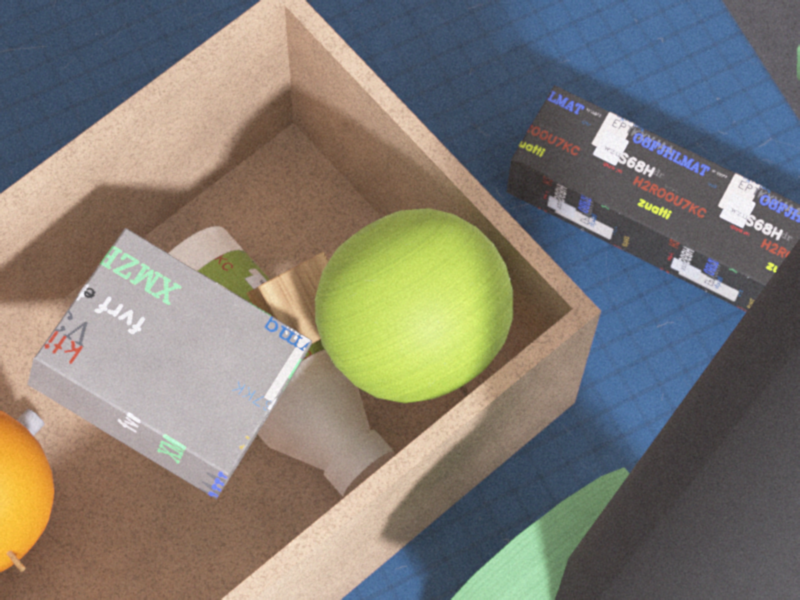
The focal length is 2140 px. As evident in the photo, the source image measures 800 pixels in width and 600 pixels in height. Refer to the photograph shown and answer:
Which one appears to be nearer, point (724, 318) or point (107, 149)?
point (107, 149)

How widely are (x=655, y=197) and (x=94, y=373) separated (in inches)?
11.00

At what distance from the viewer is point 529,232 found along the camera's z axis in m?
1.01

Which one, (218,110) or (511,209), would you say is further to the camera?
(511,209)

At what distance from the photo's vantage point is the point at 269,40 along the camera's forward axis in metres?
0.94

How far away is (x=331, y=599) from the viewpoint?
0.94 meters

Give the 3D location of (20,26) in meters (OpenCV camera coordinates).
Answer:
(-0.186, -0.134, 1.049)

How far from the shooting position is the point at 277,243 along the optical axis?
1007 mm

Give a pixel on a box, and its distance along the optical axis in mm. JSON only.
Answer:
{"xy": [168, 362], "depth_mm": 866}

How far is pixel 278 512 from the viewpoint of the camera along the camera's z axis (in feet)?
3.15

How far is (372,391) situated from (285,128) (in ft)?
0.67

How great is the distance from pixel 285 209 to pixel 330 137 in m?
0.04

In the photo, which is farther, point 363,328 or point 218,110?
point 218,110

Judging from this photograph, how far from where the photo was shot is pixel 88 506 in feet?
3.15

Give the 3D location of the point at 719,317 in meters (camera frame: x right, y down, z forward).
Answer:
(0.149, 0.008, 1.000)

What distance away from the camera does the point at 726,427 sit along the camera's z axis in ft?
2.10

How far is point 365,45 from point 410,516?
0.834 feet

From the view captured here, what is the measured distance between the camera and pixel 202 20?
1052 mm
